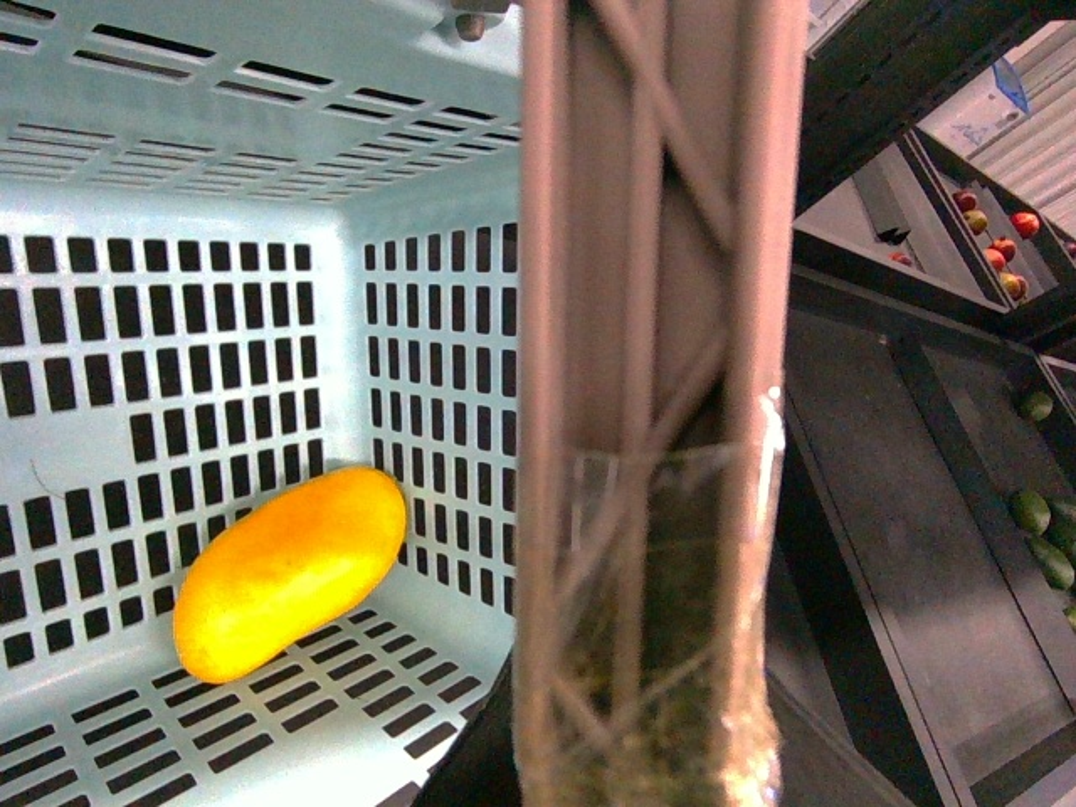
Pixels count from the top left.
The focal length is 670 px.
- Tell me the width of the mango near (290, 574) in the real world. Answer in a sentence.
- I'd put it at 60 mm.
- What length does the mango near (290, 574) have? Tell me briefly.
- Probably 114 mm.
